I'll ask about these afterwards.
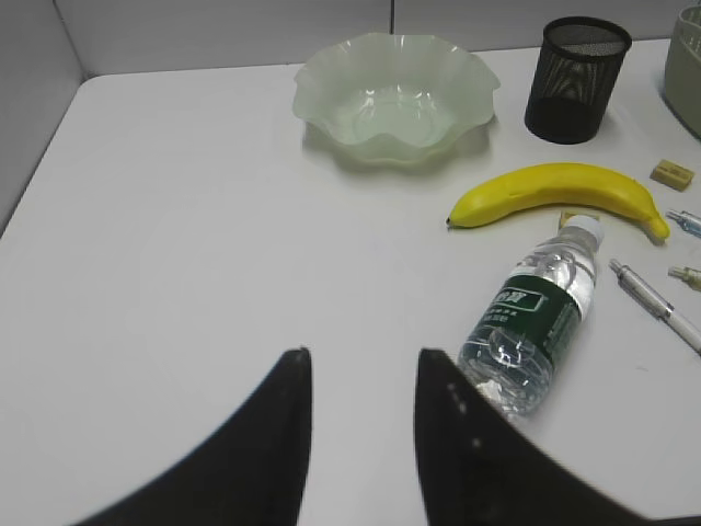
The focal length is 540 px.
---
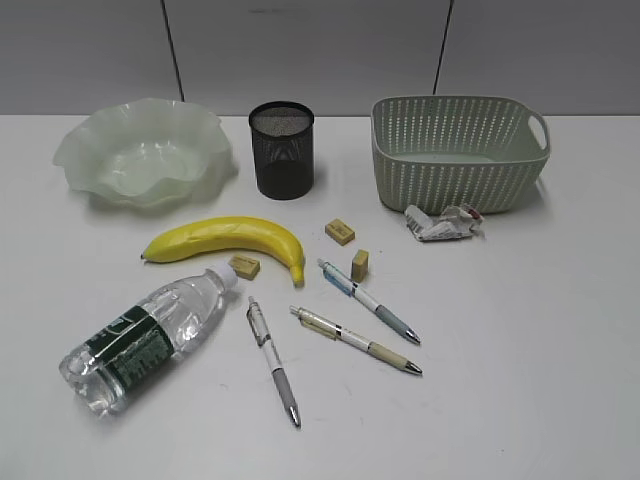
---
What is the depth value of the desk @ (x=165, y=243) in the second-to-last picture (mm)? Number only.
496
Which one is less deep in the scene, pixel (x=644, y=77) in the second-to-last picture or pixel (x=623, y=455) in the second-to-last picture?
pixel (x=623, y=455) in the second-to-last picture
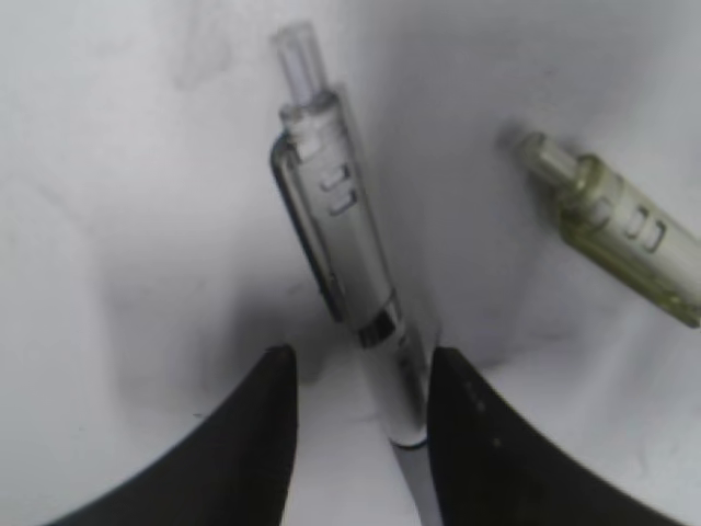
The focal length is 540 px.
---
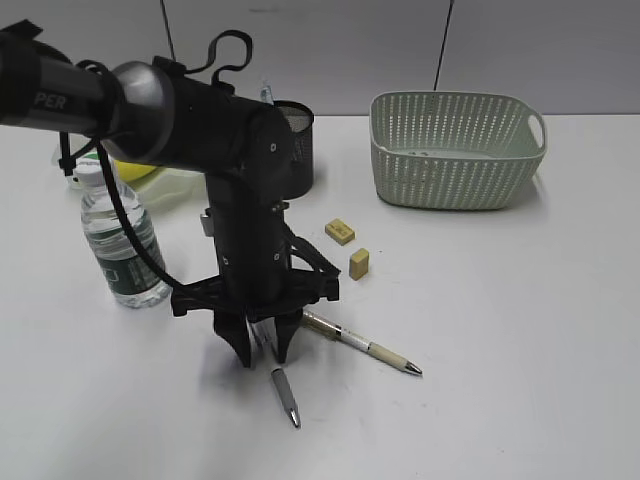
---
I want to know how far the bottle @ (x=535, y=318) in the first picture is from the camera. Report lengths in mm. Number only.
362
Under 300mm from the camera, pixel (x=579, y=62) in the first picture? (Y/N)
N
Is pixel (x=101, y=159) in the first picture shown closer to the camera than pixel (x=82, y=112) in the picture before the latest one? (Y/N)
N
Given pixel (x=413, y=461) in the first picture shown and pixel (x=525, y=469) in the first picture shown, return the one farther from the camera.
pixel (x=413, y=461) in the first picture shown
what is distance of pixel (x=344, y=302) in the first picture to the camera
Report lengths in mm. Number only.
442
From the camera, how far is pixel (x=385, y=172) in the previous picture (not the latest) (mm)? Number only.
105
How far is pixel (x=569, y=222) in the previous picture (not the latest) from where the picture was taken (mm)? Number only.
106
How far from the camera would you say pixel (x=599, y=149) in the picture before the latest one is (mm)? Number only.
103
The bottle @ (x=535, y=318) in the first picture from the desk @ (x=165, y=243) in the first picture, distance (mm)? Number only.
327
